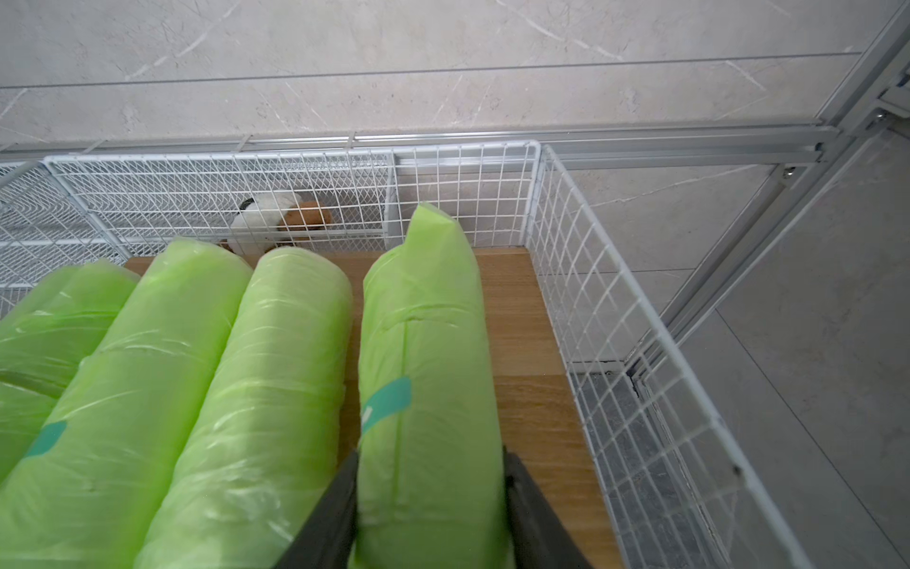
Work out how the tool tip must move in its own frame to touch the lime green crinkly plastic roll located at (254,471). (Unit: centimeters)
Left 5.6 centimeters, then down 0.2 centimeters, then back 0.1 centimeters
